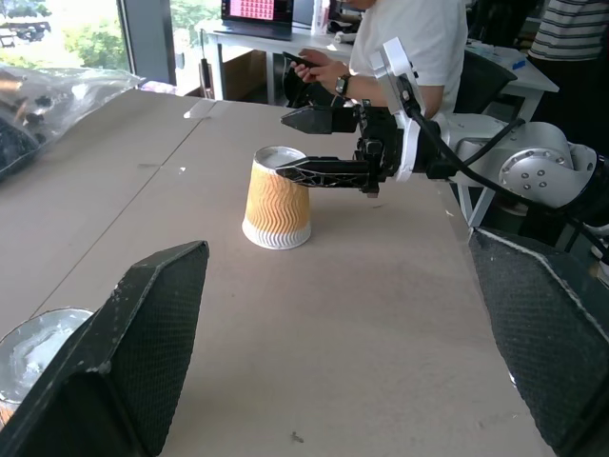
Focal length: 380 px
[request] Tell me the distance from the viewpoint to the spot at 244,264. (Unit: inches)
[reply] About 14.0in.
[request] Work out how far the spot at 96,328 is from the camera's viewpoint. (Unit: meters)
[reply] About 0.062m.
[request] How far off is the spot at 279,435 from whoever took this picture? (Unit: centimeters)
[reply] About 23.4cm.
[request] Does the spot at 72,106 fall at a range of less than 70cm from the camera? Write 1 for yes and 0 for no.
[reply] 1
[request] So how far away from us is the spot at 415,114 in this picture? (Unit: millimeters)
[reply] About 280mm.
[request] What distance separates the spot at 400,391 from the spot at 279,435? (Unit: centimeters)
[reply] About 9.3cm.
